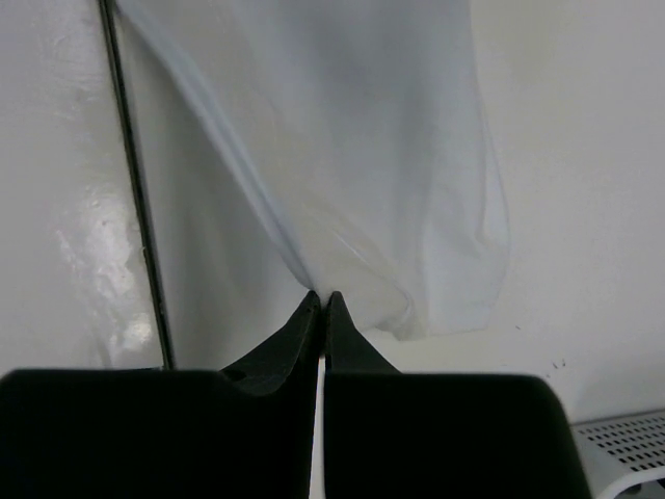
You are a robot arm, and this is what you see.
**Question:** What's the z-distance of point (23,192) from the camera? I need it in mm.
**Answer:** Point (23,192) sits about 286 mm away.

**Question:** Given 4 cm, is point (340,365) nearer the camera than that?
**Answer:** no

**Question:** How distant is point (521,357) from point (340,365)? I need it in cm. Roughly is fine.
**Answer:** Around 43 cm, point to point.

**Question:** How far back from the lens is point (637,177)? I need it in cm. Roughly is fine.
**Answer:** Around 39 cm.

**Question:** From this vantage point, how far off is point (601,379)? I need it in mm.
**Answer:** It's 485 mm away.

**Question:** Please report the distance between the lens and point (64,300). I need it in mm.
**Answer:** Roughly 318 mm.

